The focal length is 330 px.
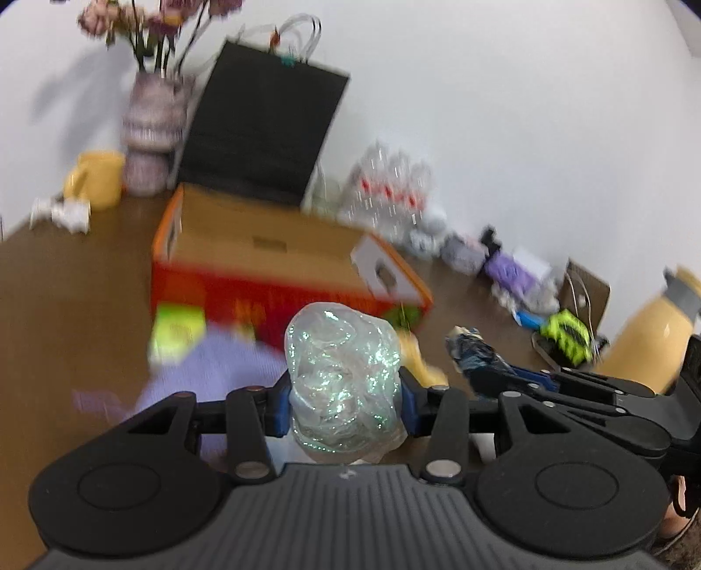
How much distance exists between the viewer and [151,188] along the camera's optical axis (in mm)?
532

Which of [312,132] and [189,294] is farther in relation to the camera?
[312,132]

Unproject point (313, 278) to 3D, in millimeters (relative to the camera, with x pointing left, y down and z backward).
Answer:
(53, -23, -493)

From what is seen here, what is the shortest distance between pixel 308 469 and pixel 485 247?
927 mm

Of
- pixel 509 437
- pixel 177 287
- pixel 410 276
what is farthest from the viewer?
pixel 410 276

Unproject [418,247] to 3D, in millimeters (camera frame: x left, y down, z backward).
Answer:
(-179, -116, -823)

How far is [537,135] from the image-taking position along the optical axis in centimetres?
77.0

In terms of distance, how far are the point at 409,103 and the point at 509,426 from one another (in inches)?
30.12

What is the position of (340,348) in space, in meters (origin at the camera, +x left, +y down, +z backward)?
(0.004, 0.022, -0.132)

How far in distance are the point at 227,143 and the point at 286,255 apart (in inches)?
9.60

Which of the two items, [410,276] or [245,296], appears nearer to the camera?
[245,296]

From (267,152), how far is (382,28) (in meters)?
0.397

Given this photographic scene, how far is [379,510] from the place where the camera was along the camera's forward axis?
0.048 m

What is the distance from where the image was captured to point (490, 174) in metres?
0.812

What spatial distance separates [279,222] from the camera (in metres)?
0.509

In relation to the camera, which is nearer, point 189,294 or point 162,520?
point 162,520

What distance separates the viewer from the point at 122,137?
0.449 m

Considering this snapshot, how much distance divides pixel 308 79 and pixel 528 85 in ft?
2.085

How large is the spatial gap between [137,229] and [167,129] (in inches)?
8.22

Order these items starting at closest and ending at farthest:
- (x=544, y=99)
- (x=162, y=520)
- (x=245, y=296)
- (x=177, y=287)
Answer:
(x=162, y=520) < (x=177, y=287) < (x=245, y=296) < (x=544, y=99)

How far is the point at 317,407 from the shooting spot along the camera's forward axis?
0.116 metres

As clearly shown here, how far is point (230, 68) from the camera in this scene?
1.482 feet

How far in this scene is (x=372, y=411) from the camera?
0.390 ft
